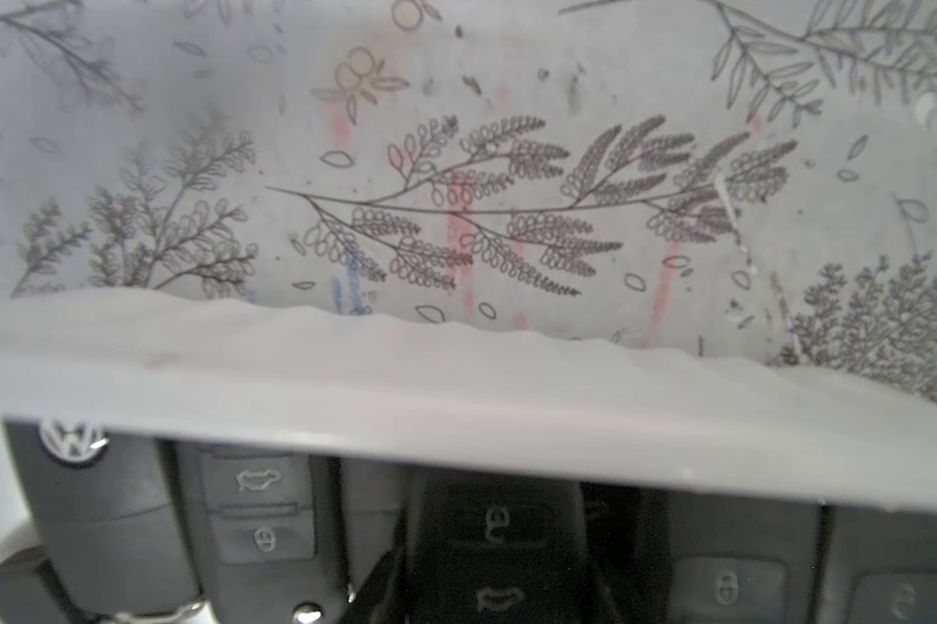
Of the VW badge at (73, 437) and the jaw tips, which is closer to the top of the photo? The VW badge at (73, 437).
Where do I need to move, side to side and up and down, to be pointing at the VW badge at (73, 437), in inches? Left 3.3 inches; up 1.1 inches.
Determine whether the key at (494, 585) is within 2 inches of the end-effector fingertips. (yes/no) Yes.
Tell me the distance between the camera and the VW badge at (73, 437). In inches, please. 3.5 inches.
